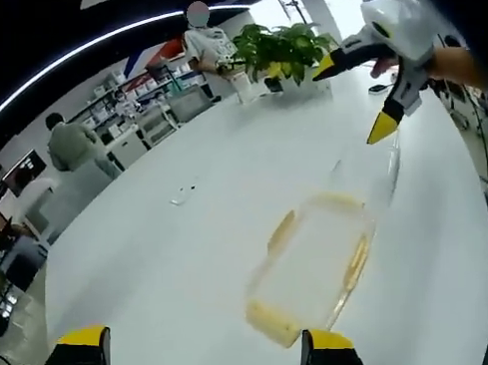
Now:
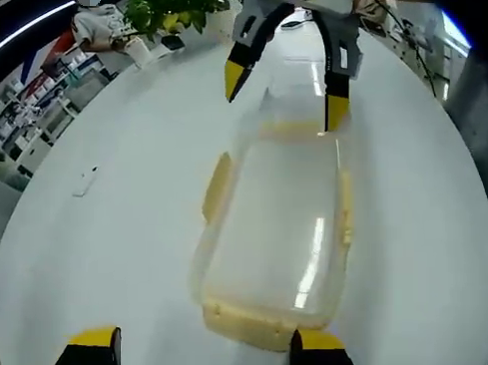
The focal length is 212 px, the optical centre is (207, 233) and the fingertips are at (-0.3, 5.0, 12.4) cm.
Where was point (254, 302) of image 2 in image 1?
[281, 309]
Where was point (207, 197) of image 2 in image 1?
[271, 238]
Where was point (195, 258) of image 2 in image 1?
[252, 274]
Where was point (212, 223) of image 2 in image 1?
[270, 255]
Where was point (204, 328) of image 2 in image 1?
[245, 325]
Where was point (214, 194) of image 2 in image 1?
[277, 237]
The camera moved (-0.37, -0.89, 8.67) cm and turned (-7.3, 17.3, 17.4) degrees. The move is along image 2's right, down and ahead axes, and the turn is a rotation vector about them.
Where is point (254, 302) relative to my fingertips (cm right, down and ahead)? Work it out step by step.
Match in image 1: (281, 309)
Lens distortion: too large to triangulate
Estimated depth ≈ 13.8 cm
Right of the camera ≈ 3.2 cm
Down from the camera ≈ 4.8 cm
From the fingertips = (right, down, depth) − fingertips = (3.2, 4.8, 13.8) − (-0.3, 5.0, 12.4) = (3.5, -0.2, 1.4) cm
If I closed now, would that point be between the fingertips? maybe
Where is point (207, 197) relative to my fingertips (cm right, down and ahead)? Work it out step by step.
Match in image 1: (271, 238)
Lens distortion: small
Without the rotation = (271, 238) rotated by (7.3, -17.3, -17.4) degrees = (201, 202)
Parallax in x = 201 − 207 = -6 px, too small to triangulate
Estimated depth ≈ 15.1 cm
Right of the camera = (x − centre x) × depth / focal length = (207 − 207) × 15.1 / 212 = 0.0 cm
Down from the camera = (y − centre y) × depth / focal length = (197 − 233) × 15.1 / 212 = -2.6 cm
From the fingertips = (right, down, depth) − fingertips = (0.0, -2.6, 15.1) − (-0.3, 5.0, 12.4) = (0.3, -7.6, 2.7) cm
If I closed now, would that point be between the fingertips? no
